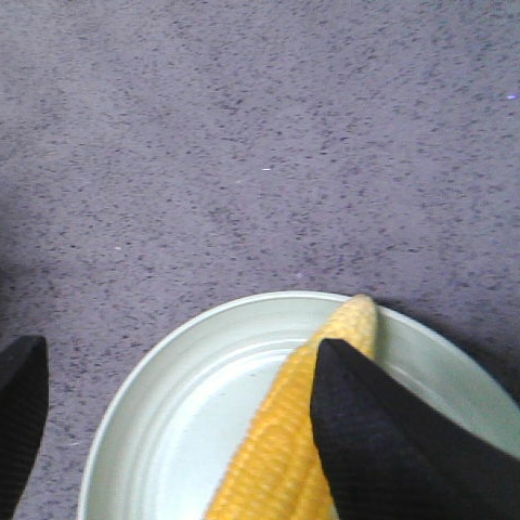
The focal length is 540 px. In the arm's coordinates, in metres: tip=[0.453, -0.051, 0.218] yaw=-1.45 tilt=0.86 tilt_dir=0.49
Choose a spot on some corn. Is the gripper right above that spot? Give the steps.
Corn: pixel (274, 481)
Where the gripper would land: (281, 425)
Gap right in the picture: about -0.002 m
Gap up in the picture: about -0.020 m
Picture right, in the arm's axes = (cos(yaw), sin(yaw)) = (cos(-1.45), sin(-1.45)) = (0.121, -0.993)
Picture up, in the arm's axes = (-sin(yaw), cos(yaw)) = (0.993, 0.121)
Move = gap right * picture right + gap up * picture up = -0.002 * (0.121, -0.993) + (-0.020) * (0.993, 0.121) = (-0.020, 0.000) m
Goal = tip + move = (0.453, -0.051) + (-0.020, 0.000) = (0.433, -0.051) m
Distance to move = sqrt((-0.020)^2 + 0.000^2) = 0.02000 m
Lined up (within 0.02 m)? 0.02000 >= 0.02, so no
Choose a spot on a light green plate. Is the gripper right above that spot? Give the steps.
Light green plate: pixel (176, 421)
Where the gripper would land: (281, 425)
Gap right in the picture: about -0.061 m
Gap up in the picture: about 0.006 m
Picture right, in the arm's axes = (cos(yaw), sin(yaw)) = (cos(-1.45), sin(-1.45)) = (0.121, -0.993)
Picture up, in the arm's axes = (-sin(yaw), cos(yaw)) = (0.993, 0.121)
Move = gap right * picture right + gap up * picture up = -0.061 * (0.121, -0.993) + 0.006 * (0.993, 0.121) = (-0.001, 0.061) m
Goal = tip + move = (0.453, -0.051) + (-0.001, 0.061) = (0.452, 0.010) m
Distance to move = sqrt((-0.001)^2 + 0.061^2) = 0.061 m
Lined up (within 0.02 m)? 0.061 >= 0.02, so no
